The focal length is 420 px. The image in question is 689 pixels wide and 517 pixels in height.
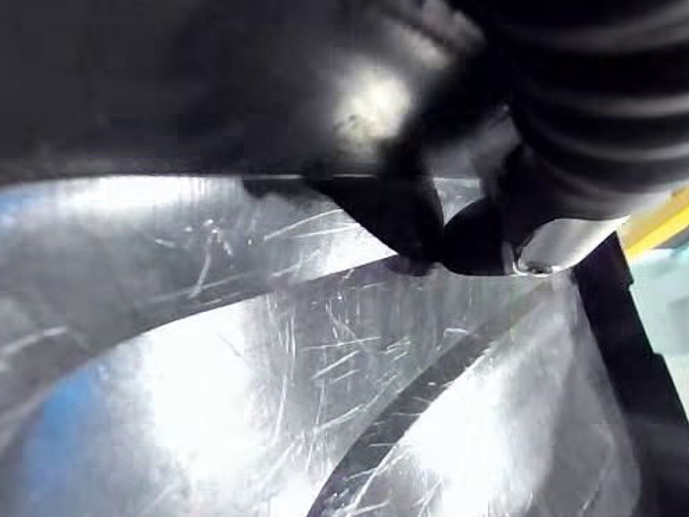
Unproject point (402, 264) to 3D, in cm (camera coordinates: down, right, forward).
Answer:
(0.2, 1.6, 11.7)

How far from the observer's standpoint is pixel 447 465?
0.110m

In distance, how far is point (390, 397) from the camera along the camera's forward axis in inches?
4.05

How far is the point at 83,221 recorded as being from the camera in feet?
0.257

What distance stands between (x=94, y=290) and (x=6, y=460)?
0.099 ft

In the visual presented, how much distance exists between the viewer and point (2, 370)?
0.224 feet

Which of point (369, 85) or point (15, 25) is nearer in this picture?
point (15, 25)

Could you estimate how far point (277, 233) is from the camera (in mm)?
91

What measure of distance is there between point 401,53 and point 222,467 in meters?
0.084

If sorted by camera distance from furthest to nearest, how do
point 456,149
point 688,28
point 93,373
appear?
point 456,149 > point 93,373 > point 688,28

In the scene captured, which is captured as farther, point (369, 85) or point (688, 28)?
point (369, 85)

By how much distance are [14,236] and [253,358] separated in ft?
0.153

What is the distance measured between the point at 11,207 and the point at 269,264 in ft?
0.149

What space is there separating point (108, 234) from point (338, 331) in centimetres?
5.1

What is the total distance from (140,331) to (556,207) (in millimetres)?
83

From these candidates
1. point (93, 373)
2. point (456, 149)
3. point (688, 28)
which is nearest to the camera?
point (688, 28)

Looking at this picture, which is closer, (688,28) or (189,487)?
(688,28)

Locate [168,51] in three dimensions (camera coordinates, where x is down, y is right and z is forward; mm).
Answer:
(-31, -26, 65)

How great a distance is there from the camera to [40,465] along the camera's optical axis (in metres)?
0.068

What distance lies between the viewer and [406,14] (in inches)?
2.70

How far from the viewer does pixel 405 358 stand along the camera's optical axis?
11.0 centimetres

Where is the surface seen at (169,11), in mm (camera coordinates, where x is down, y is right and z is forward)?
(-34, -24, 59)

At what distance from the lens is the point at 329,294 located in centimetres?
9.7
